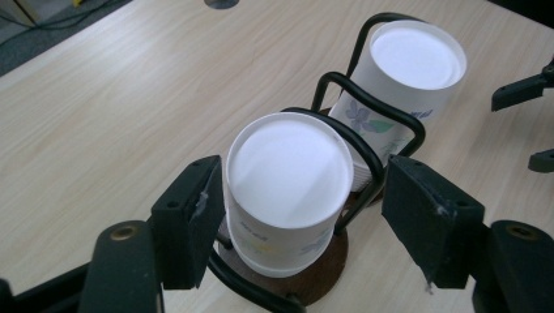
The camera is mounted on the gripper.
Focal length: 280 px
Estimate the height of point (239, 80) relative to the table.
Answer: 0.0 inches.
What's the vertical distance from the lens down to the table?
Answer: 9.9 inches.
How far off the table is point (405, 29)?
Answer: 5.4 inches.
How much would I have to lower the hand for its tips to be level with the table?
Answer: 5.8 inches.
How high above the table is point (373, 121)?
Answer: 4.2 inches.
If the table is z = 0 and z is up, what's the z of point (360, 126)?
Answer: 3.9 inches.
